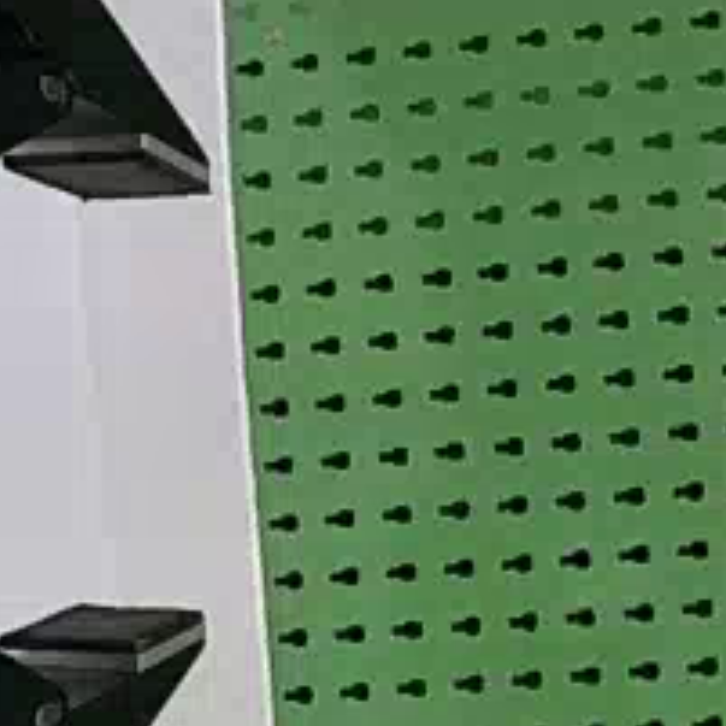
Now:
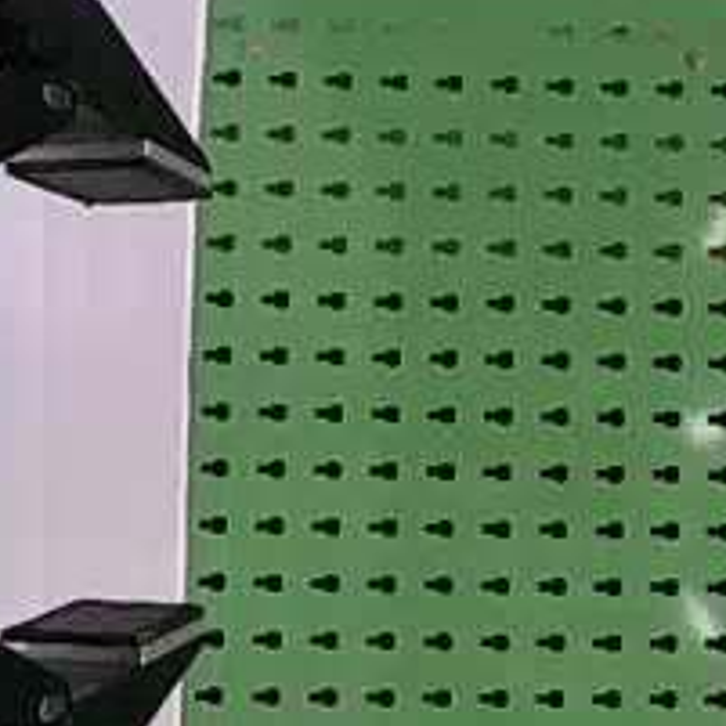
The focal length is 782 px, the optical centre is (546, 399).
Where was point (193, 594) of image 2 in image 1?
[270, 594]
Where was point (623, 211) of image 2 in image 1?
[668, 155]
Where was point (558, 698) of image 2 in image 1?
[651, 670]
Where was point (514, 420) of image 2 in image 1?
[578, 387]
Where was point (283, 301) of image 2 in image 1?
[329, 290]
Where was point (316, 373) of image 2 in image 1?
[369, 360]
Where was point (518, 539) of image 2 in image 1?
[593, 510]
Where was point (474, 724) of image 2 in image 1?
[568, 703]
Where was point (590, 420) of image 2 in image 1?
[657, 379]
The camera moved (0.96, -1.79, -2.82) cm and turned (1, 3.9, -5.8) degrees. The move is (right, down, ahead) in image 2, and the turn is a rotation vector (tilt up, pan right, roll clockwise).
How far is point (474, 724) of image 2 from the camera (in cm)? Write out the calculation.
In image 1: (568, 703)
Lens distortion: small
With the camera's turn undone = (568, 703) rotated by (-1, -3.9, 5.8) degrees = (483, 717)
Disparity in x = 483 - 474 = 9 px, too small to triangulate
Depth by eye ≈ 68.4 cm
